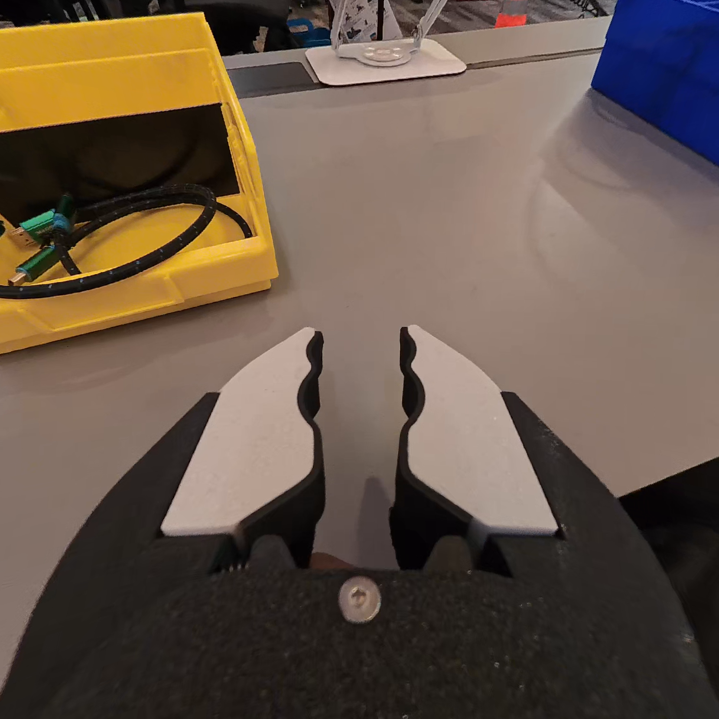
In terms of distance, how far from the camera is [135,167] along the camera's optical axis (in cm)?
28.9

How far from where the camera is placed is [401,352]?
0.123 meters

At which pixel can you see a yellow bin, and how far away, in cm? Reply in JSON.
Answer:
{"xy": [84, 76], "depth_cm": 33.0}

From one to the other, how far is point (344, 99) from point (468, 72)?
0.207m

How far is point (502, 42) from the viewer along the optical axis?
59.3 centimetres

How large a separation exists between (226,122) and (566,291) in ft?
0.970

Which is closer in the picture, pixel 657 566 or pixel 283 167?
pixel 657 566

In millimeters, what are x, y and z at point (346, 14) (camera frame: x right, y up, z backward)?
(-71, 1919, -1922)

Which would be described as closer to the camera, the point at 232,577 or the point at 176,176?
the point at 232,577

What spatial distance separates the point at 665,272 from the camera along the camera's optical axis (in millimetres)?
272

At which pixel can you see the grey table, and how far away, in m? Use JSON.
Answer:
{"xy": [444, 233], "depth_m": 0.302}

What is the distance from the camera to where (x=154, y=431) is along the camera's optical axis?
203 millimetres

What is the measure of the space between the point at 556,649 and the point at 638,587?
20 millimetres

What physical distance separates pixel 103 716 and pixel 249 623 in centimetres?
1.7

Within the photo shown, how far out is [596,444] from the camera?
7.65 inches

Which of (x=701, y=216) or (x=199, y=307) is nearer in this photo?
(x=199, y=307)

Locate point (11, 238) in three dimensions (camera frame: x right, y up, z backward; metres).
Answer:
(-0.278, 0.097, -0.283)

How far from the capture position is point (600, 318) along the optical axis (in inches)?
9.67

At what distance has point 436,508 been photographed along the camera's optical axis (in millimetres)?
66
